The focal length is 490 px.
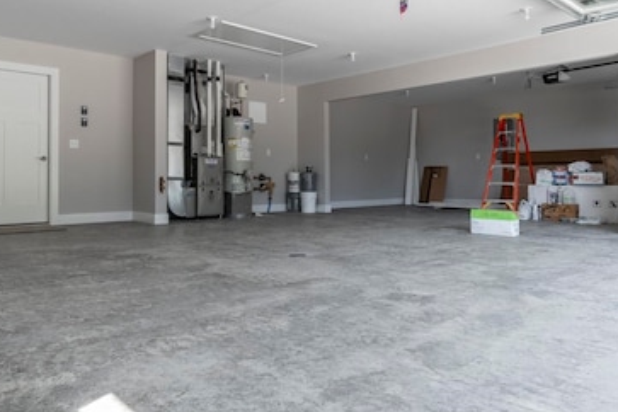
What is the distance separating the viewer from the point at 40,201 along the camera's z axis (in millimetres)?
7134

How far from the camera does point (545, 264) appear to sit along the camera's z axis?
415 cm

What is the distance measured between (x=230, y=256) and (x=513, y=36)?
16.2 ft

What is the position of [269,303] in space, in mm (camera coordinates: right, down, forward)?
(-229, 561, 2901)

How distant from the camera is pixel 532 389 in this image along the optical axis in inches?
70.8

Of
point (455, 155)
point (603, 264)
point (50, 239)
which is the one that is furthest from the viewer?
point (455, 155)

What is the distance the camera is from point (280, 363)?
2.01 m

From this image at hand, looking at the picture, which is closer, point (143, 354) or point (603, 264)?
point (143, 354)

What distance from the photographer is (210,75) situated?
7996 mm

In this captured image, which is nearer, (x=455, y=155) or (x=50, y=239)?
(x=50, y=239)

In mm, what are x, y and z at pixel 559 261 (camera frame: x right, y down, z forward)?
(2157, 464, 4313)

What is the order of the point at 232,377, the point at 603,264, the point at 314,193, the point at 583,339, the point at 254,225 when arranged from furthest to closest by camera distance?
1. the point at 314,193
2. the point at 254,225
3. the point at 603,264
4. the point at 583,339
5. the point at 232,377

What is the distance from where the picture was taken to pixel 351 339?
2.30 metres

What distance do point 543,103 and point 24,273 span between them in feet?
33.1

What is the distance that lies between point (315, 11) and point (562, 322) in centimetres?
432

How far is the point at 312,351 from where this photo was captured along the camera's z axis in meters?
2.14

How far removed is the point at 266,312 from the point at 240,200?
6.02 metres

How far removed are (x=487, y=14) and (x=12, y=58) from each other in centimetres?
635

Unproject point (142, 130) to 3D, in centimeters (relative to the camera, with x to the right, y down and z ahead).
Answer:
(-264, -121, 764)

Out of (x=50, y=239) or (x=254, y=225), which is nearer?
(x=50, y=239)

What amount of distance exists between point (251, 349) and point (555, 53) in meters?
6.09

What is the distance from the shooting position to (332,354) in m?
2.11

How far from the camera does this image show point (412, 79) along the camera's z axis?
812 centimetres
